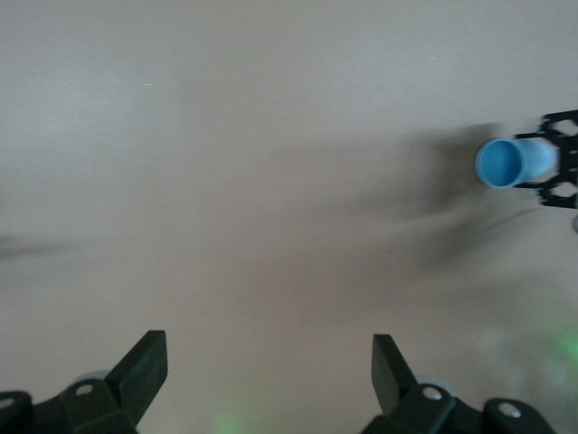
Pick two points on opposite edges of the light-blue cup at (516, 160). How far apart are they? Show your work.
Actual span ≈ 6.8 cm
Endpoints: (516, 138), (516, 183)
Span in pixels = 183 - 138 = 45 px
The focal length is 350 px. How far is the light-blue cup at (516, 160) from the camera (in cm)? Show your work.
Depth = focal length · actual span / span in pixels = 350 · 6.8 / 45 = 52.9 cm
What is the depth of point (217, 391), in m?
0.617
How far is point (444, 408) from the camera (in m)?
0.098
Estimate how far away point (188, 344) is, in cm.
58.4
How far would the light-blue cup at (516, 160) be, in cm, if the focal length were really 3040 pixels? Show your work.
Depth = focal length · actual span / span in pixels = 3040 · 6.8 / 45 = 459.4 cm
